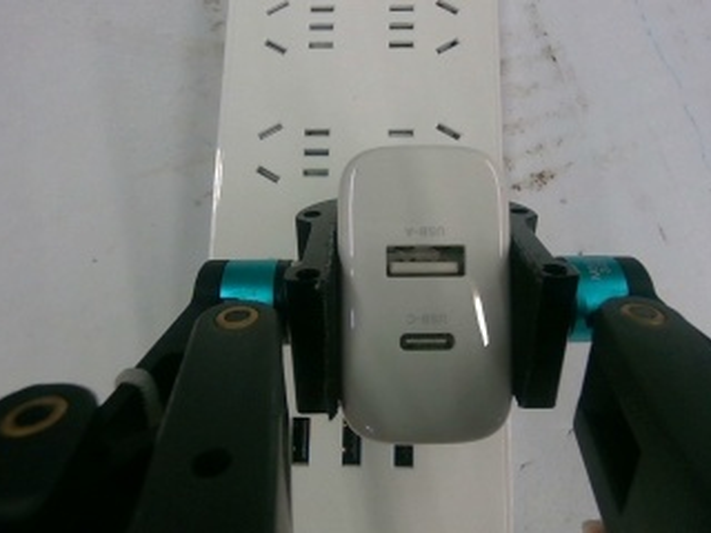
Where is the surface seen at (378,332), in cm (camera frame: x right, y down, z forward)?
(0.5, 1.3, 9.5)

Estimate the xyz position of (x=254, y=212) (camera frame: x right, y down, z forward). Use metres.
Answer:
(-0.029, -0.016, 0.142)

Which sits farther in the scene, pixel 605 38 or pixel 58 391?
pixel 605 38

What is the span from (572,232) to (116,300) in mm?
161

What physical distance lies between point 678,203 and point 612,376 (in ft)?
0.42

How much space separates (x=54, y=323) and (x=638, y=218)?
0.680 feet

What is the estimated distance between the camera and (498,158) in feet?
0.46

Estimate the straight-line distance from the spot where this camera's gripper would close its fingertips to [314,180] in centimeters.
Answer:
5.1

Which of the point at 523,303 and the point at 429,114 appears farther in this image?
the point at 429,114

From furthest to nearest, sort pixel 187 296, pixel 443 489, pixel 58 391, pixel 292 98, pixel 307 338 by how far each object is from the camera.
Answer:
1. pixel 187 296
2. pixel 292 98
3. pixel 443 489
4. pixel 307 338
5. pixel 58 391

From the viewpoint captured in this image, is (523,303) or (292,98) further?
(292,98)

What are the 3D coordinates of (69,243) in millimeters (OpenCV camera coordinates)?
(-102, -8, 176)

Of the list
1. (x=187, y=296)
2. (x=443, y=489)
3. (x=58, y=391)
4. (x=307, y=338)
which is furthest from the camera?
(x=187, y=296)

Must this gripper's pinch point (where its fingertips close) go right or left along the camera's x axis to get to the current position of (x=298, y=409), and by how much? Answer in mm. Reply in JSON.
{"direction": "left", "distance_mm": 24}

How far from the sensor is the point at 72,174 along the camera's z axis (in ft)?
0.59

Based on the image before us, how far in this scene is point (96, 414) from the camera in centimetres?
5.9

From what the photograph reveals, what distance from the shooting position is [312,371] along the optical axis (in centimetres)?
8.9

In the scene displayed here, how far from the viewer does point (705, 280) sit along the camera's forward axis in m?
0.16

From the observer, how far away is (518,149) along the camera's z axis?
17.1cm

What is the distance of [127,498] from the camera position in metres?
0.06

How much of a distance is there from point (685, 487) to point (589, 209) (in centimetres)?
13.2

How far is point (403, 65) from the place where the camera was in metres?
0.15

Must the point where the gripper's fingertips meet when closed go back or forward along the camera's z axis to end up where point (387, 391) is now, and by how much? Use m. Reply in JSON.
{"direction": "back", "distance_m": 0.018}

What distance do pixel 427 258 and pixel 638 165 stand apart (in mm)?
118

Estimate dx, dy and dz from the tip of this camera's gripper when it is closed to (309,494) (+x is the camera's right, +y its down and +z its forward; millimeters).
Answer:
(-25, 54, 16)

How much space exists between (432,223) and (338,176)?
53 mm

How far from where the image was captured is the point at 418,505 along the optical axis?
0.414 ft
